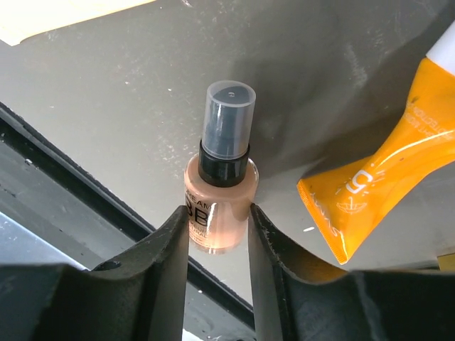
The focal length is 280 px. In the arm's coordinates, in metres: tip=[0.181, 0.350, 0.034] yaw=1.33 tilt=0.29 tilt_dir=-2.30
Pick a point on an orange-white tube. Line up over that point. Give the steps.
Orange-white tube: at (348, 198)
Where the gripper would land: (220, 210)
Gap right in the image ≈ 0.055 m
Gap up in the image ≈ 0.035 m
Image right, in the arm's axes = (cos(yaw), sin(yaw)) = (cos(1.33), sin(1.33)) = (0.238, 0.971)
Image up, in the arm's axes = (-sin(yaw), cos(yaw)) = (-0.971, 0.238)
Move = gap right × image right + gap up × image up = 0.055 × (0.238, 0.971) + 0.035 × (-0.971, 0.238) = (-0.021, 0.062) m
New position = tip + move = (0.181, 0.350) + (-0.021, 0.062) = (0.160, 0.412) m
Distance to move = √((-0.021)² + 0.062²) = 0.065 m
Lined up to begin with (within 0.02 m)? 0.065 ≥ 0.02, so no
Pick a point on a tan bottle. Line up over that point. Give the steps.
Tan bottle: at (222, 177)
Where the gripper would land: (220, 210)
Gap right in the image ≈ 0.003 m
Gap up in the image ≈ 0.031 m
Image right, in the arm's axes = (cos(yaw), sin(yaw)) = (cos(1.33), sin(1.33)) = (0.238, 0.971)
Image up, in the arm's axes = (-sin(yaw), cos(yaw)) = (-0.971, 0.238)
Move = gap right × image right + gap up × image up = 0.003 × (0.238, 0.971) + 0.031 × (-0.971, 0.238) = (-0.029, 0.010) m
New position = tip + move = (0.181, 0.350) + (-0.029, 0.010) = (0.152, 0.360) m
Distance to move = √((-0.029)² + 0.010²) = 0.031 m
Lined up to begin with (within 0.02 m)? 0.031 ≥ 0.02, so no
